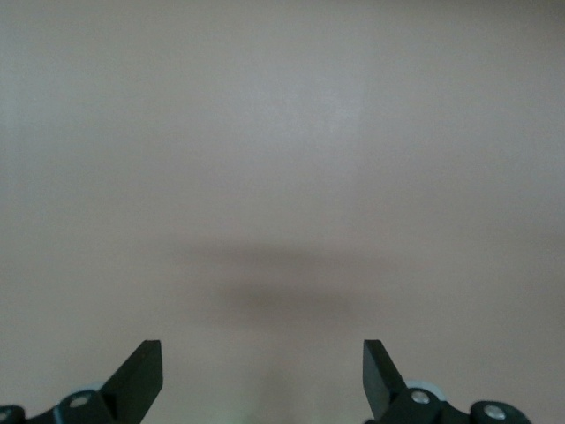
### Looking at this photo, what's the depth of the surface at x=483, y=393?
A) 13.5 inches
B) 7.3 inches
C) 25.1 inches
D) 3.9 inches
C) 25.1 inches

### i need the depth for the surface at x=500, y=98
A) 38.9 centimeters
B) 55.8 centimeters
B) 55.8 centimeters

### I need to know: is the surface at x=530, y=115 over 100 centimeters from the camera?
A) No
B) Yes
A) No

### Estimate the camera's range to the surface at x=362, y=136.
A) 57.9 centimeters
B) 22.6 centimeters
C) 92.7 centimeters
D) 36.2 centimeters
A) 57.9 centimeters

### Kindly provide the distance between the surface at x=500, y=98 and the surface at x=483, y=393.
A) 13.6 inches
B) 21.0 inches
B) 21.0 inches

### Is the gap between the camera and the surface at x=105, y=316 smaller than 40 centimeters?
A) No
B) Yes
A) No

